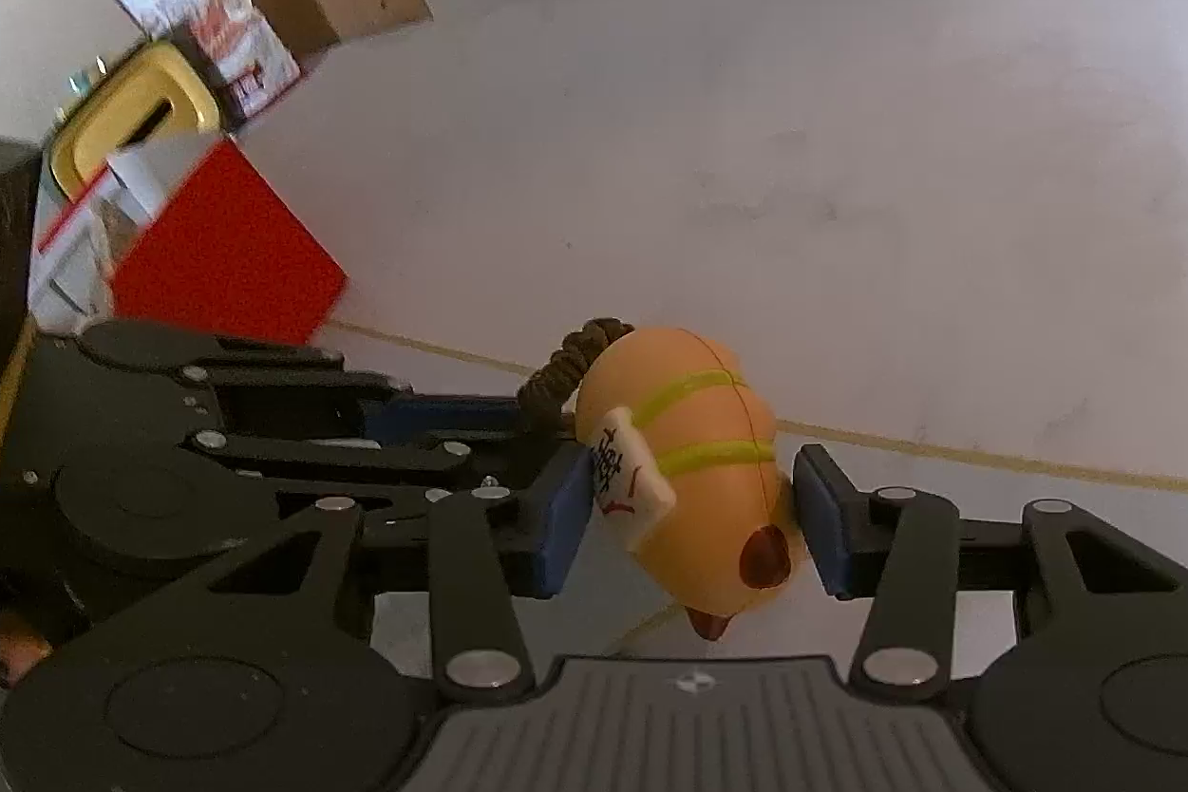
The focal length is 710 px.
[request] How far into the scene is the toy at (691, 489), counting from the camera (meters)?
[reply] 0.130 m
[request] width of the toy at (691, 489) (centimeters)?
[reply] 4.0 cm
